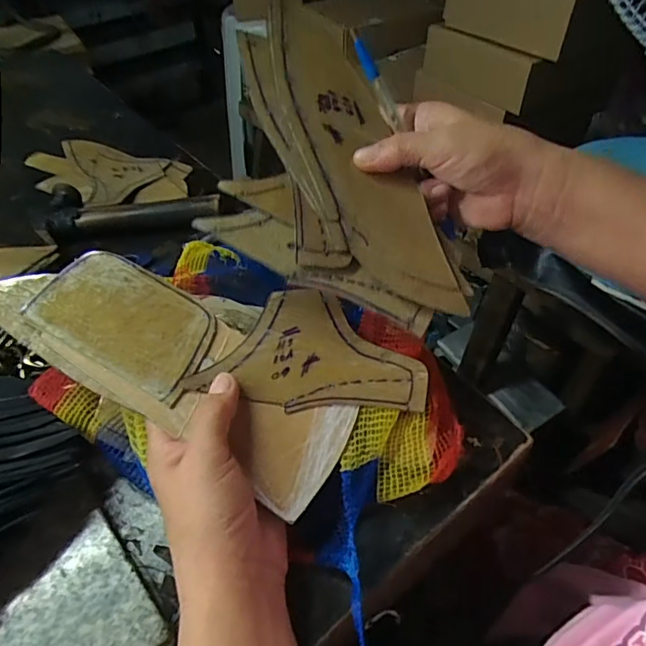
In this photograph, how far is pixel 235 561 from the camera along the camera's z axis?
23.3 centimetres

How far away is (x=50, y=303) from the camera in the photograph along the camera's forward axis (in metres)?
0.300

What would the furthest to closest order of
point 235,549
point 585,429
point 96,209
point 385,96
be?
point 585,429, point 96,209, point 385,96, point 235,549

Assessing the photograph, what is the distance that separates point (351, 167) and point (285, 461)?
0.183 meters

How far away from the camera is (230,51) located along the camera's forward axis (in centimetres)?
162.2

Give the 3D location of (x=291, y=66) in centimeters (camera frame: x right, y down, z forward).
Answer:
(-2.0, -16.6, 31.9)

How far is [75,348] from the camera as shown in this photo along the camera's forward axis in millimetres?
290

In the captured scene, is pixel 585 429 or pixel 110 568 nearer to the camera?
pixel 110 568

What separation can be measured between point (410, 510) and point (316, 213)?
187mm

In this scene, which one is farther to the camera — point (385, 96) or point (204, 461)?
point (385, 96)

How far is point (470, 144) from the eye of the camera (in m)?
0.287

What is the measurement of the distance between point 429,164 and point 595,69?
0.556 m

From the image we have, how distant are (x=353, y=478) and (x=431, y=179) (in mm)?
188

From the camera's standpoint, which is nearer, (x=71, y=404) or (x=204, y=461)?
(x=204, y=461)

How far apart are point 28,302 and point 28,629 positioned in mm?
176

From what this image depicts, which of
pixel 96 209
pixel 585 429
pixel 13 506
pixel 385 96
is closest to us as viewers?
pixel 13 506

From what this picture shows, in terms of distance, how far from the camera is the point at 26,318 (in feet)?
0.965

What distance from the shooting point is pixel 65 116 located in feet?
2.269

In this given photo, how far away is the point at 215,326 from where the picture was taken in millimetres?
307

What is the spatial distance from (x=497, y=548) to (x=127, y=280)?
43.9 cm

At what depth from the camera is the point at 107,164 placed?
0.579 m

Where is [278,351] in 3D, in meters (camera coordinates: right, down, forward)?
(-0.028, 0.017, 0.304)

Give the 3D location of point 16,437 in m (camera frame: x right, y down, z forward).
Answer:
(-0.180, 0.067, 0.290)
